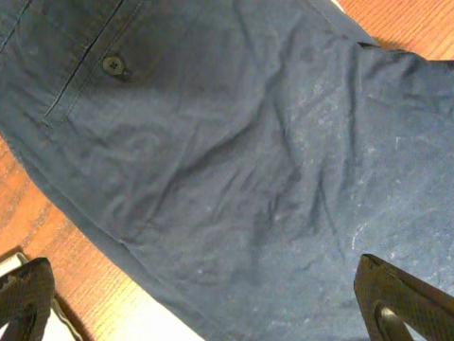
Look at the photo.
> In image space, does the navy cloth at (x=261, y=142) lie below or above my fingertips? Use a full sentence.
In the frame, the navy cloth at (x=261, y=142) is above the fingertips.
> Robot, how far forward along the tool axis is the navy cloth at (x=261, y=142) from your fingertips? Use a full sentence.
Measured along the approach axis, the fingertips are short of the navy cloth by 0.163m.
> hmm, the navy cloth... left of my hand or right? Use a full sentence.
Compared with the jaws, the navy cloth is off to the right.
